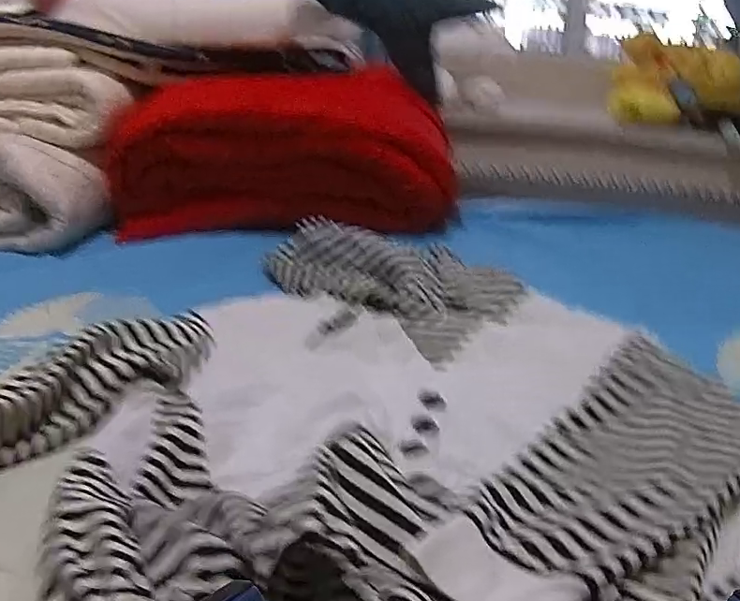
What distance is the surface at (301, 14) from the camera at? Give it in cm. about 118.4 cm
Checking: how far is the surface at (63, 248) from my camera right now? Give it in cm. about 117.8 cm
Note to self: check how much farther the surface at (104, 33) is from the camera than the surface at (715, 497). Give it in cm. about 76.5 cm
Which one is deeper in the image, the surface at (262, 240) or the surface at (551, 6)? the surface at (551, 6)
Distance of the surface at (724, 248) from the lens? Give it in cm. about 111.9 cm
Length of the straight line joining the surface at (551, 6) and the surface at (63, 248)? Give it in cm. about 193.3 cm
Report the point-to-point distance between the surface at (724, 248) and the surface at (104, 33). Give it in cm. about 119.6 cm
